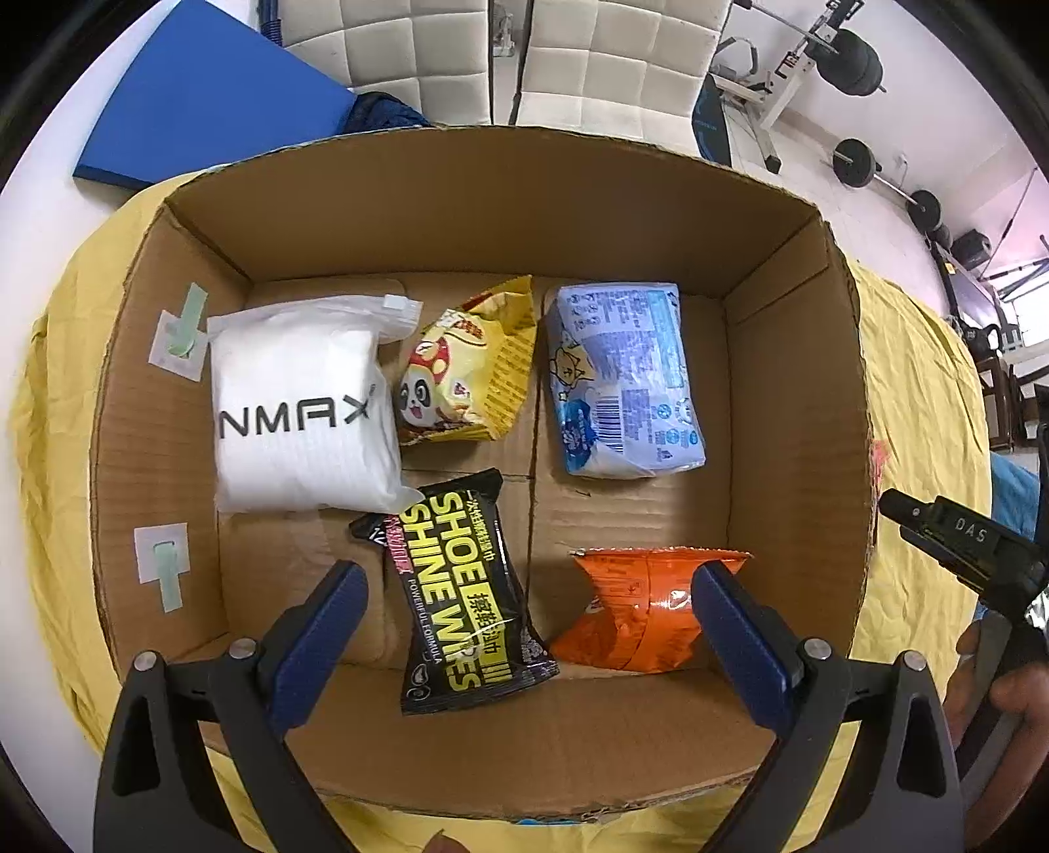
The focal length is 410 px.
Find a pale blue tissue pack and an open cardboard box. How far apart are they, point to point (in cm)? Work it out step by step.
Pale blue tissue pack: at (623, 380), depth ≈ 17.7 cm
Open cardboard box: at (796, 420), depth ≈ 16.5 cm
Offset across the image ≈ 9.0 cm
Depth offset = 17.7 - 16.5 = 1.2 cm
Distance = sqrt(offset across the image^2 + depth offset^2) = sqrt(9.0^2 + 1.2^2) = 9.1 cm
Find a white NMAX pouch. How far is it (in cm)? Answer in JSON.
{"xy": [301, 407], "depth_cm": 15.5}
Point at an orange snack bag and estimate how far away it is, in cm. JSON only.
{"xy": [642, 603], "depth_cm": 15.6}
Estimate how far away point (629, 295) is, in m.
0.183
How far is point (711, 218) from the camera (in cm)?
15.5
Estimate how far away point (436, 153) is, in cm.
13.0
